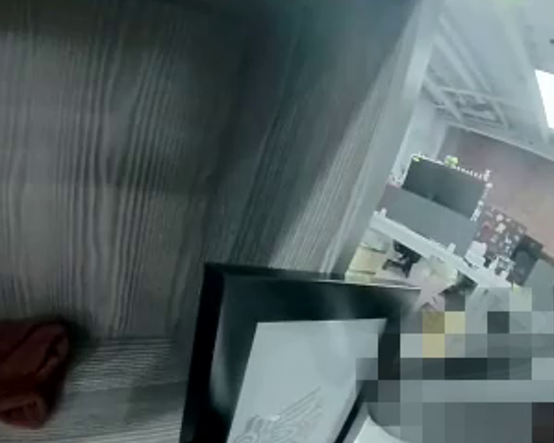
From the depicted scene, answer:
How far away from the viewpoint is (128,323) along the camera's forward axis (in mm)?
211

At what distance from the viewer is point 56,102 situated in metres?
0.138

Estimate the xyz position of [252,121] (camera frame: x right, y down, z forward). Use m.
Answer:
(-0.014, -0.065, 0.186)

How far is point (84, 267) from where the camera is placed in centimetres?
17.6

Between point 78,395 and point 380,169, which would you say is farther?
point 78,395

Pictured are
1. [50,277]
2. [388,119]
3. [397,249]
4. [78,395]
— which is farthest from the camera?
[397,249]

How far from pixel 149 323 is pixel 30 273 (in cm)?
11.4

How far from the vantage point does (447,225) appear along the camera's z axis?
6.458 ft

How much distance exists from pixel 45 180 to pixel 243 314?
0.159 meters

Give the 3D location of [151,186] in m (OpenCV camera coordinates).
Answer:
(-0.088, -0.029, 0.190)

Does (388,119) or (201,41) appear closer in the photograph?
(388,119)

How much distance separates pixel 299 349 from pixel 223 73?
18.5 centimetres

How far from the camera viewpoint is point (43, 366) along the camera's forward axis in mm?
125

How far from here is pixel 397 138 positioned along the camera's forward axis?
4.42 inches

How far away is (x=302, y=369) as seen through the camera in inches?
4.27

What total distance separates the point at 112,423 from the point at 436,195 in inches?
94.14

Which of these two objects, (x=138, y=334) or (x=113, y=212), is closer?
(x=113, y=212)

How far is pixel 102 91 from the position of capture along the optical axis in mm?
154

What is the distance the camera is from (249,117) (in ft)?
0.625

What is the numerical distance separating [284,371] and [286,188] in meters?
0.091

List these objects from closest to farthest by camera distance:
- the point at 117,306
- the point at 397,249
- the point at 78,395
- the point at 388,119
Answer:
the point at 388,119 → the point at 78,395 → the point at 117,306 → the point at 397,249

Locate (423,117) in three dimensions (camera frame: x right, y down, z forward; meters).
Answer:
(2.373, -1.733, 4.587)

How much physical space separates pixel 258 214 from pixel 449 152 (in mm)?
5043
